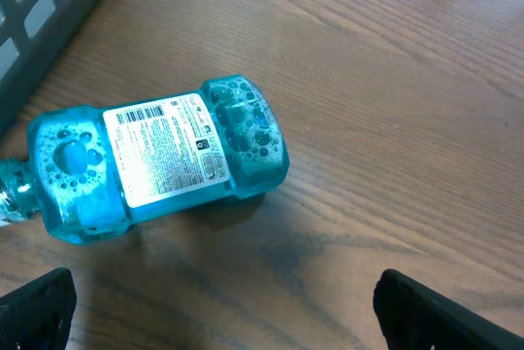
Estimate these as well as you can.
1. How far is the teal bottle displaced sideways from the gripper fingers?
Maybe 45 mm to the left.
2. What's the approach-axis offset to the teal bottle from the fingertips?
Roughly 72 mm ahead of the tips.
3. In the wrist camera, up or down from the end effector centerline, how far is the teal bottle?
The teal bottle is 10 mm up.
